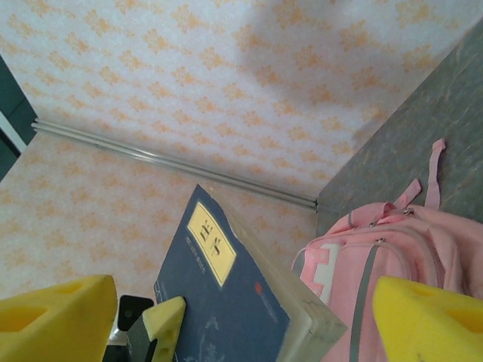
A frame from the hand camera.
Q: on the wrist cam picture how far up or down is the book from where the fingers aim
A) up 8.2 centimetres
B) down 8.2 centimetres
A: B
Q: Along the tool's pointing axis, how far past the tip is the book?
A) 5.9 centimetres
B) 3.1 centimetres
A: A
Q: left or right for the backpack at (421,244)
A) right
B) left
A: A
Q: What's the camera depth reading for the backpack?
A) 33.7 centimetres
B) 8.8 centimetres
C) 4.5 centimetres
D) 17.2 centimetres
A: A
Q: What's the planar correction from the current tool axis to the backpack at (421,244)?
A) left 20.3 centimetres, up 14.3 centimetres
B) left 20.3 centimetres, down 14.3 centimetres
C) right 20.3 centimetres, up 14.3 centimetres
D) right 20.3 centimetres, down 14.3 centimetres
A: D
